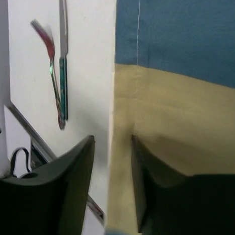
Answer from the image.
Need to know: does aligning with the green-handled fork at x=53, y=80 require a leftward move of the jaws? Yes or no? yes
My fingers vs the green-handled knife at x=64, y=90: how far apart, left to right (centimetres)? 9.8 centimetres left
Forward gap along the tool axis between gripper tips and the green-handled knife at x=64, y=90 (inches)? 7.2 inches
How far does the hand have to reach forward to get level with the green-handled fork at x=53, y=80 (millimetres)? 216 millimetres
